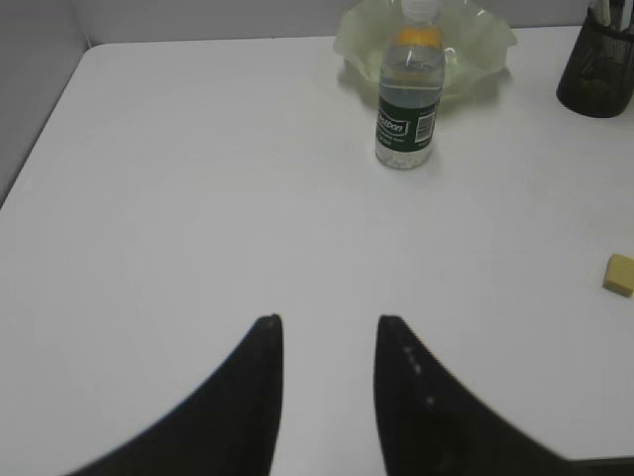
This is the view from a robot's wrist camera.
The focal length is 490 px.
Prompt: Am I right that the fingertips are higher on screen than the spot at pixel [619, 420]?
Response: Yes

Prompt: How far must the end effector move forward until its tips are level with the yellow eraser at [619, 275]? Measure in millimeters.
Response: 260 millimeters

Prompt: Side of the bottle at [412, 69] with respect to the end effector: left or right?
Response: Right

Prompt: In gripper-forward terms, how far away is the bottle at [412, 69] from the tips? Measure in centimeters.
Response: 34.5 centimeters

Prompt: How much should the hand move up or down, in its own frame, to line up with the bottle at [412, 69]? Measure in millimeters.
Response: Up 42 millimeters

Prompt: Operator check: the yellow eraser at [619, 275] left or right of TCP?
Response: Right

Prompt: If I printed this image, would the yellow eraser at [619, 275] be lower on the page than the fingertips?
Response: No

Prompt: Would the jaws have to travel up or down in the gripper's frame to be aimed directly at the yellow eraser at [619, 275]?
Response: Down

